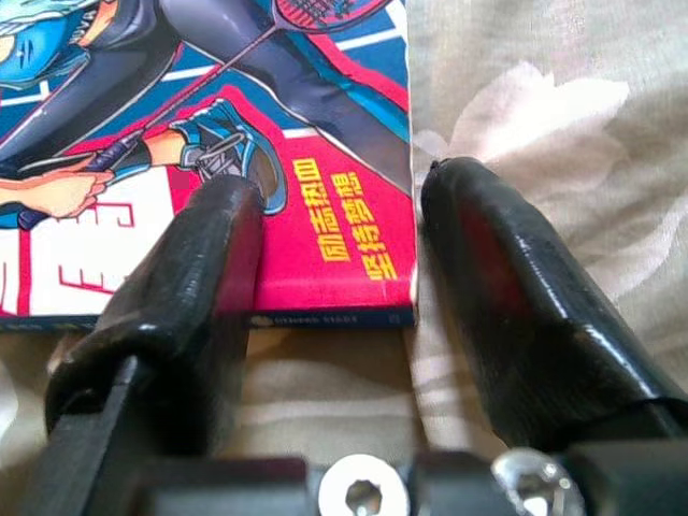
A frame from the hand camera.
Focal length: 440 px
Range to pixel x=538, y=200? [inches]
Its depth is about 3.8 inches.
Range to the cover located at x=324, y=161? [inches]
Its depth is about 4.1 inches.
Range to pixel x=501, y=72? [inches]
Its depth is about 4.3 inches.
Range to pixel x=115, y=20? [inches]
Its depth is about 5.4 inches.
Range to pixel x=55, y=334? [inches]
Its depth is about 4.3 inches.
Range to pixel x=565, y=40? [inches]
Its depth is about 4.2 inches.
